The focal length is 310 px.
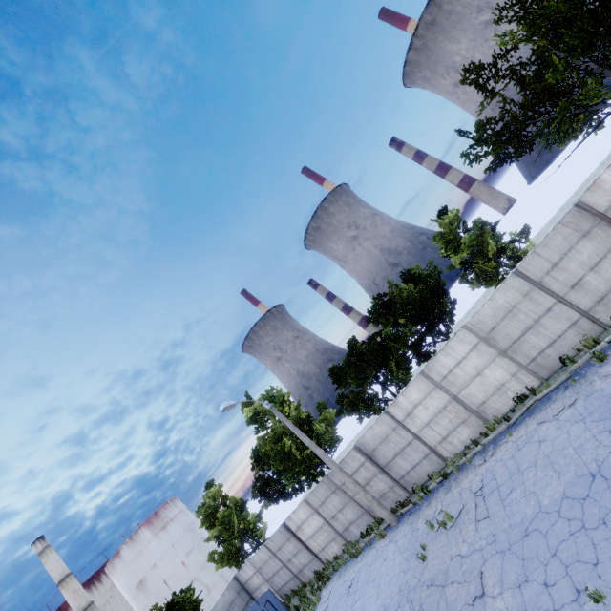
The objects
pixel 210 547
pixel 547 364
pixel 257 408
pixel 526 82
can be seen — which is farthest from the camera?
pixel 210 547

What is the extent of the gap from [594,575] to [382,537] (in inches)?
441

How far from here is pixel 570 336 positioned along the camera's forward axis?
1166 cm

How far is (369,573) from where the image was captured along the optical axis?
46.5 ft

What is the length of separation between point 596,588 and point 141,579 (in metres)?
60.2

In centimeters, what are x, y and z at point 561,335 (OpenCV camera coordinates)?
(988, 116, 1177)

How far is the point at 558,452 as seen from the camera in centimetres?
924

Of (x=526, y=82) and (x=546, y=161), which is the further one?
(x=546, y=161)

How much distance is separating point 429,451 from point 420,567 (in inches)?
193

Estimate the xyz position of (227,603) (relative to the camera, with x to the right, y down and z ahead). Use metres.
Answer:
(-5.67, 21.76, 22.28)

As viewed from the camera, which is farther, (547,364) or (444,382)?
(444,382)

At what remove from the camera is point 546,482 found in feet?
29.0

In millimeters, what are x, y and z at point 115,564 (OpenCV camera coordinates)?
(-28515, 39002, 45969)

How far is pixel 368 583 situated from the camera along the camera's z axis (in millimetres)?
13688

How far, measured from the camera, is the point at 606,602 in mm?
5699

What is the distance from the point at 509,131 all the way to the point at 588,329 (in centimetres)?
1031

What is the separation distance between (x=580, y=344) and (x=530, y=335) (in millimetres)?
1616

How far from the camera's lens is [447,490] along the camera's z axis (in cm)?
1324

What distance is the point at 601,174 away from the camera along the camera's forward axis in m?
10.4

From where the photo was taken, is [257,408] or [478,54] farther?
[478,54]

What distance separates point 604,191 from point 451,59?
3467 inches

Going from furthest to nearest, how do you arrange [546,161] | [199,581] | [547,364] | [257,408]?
[546,161] > [199,581] > [257,408] > [547,364]

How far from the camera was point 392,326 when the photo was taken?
62.5ft
